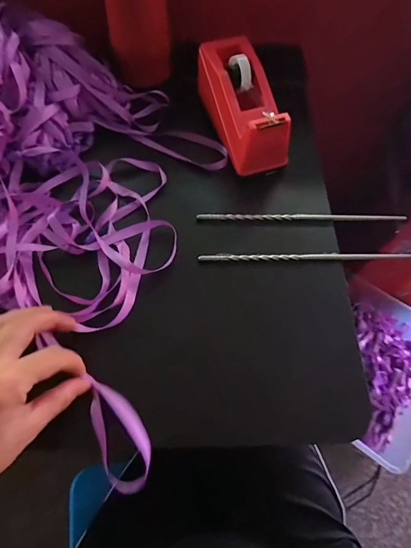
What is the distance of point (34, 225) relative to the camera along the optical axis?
35.6 cm

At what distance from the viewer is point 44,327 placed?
0.939ft

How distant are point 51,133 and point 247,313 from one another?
0.29m

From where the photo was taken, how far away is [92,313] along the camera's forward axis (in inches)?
12.86

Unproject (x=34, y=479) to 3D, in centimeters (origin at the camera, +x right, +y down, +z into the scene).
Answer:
(-45.1, 54.3, 93.6)

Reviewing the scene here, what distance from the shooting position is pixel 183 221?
1.253 feet

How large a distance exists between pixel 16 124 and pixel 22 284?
181mm

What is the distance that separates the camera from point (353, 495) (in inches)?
37.07

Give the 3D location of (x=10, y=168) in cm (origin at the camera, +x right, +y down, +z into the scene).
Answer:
(-21.3, -11.5, 38.8)

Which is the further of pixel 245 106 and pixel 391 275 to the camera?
pixel 391 275

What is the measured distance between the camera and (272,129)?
1.165 ft

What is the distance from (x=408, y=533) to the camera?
3.021 ft

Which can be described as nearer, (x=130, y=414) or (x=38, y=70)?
(x=130, y=414)

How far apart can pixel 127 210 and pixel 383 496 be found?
102.5 cm

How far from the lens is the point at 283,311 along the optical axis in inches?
14.08

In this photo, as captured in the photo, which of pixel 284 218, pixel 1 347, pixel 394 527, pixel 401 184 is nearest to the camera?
pixel 1 347

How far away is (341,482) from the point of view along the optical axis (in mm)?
965

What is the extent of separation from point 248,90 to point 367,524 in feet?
3.51

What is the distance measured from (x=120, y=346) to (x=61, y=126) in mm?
247

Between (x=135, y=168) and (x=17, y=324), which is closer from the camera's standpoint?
(x=17, y=324)

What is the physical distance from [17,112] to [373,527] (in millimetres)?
1173

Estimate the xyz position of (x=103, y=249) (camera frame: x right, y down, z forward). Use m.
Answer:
(-0.099, -0.024, 0.343)

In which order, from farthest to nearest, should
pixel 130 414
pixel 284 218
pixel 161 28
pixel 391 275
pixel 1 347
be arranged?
pixel 391 275 > pixel 161 28 > pixel 284 218 > pixel 130 414 > pixel 1 347
